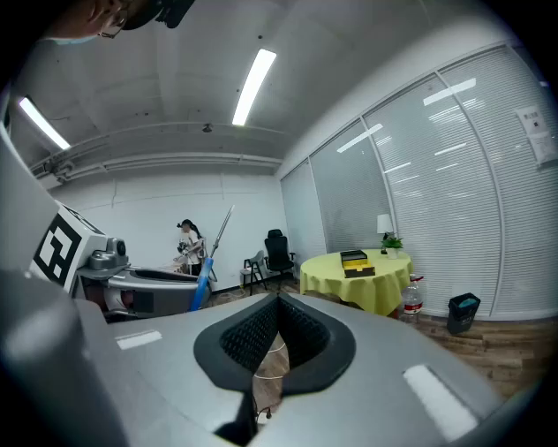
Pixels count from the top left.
distance from camera to the point at (343, 132)?
A. 1.57 metres B. 2.32 metres C. 1.06 metres D. 3.43 metres
A. 1.57 metres

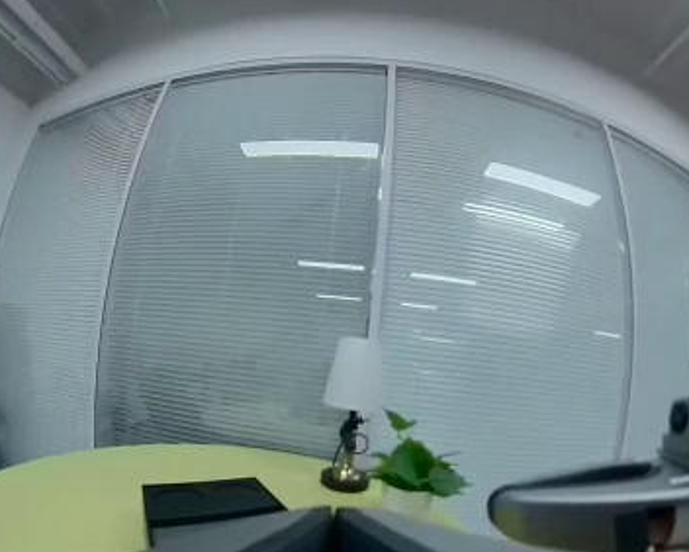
distance from camera to the point at (253, 104)?
A. 2.42 metres B. 0.67 metres C. 1.27 metres D. 0.35 metres
C. 1.27 metres

